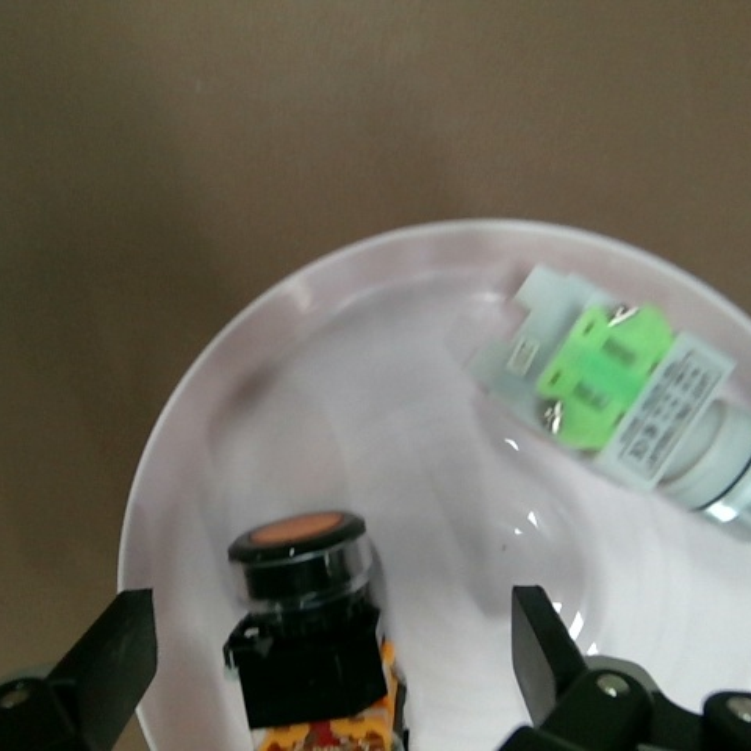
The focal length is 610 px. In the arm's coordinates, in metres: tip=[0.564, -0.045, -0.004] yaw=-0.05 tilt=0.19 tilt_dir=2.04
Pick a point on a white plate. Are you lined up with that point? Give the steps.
White plate: at (332, 398)
Spot straight below the gripper: (333, 598)
Error right in the picture: about 0.000 m
Error up in the picture: about 0.055 m
Picture right, in the arm's axes = (cos(yaw), sin(yaw)) = (cos(-0.05), sin(-0.05)) = (0.999, -0.050)
Picture up, in the arm's axes = (-sin(yaw), cos(yaw)) = (0.050, 0.999)
Move = error right * picture right + error up * picture up = 0.000 * (0.999, -0.050) + 0.055 * (0.050, 0.999) = (0.003, 0.055) m
New position = tip + move = (0.564, -0.045) + (0.003, 0.055) = (0.567, 0.010) m
Distance to move = sqrt(0.003^2 + 0.055^2) = 0.055 m
Lined up (within 0.02 m)? 0.055 >= 0.02, so no
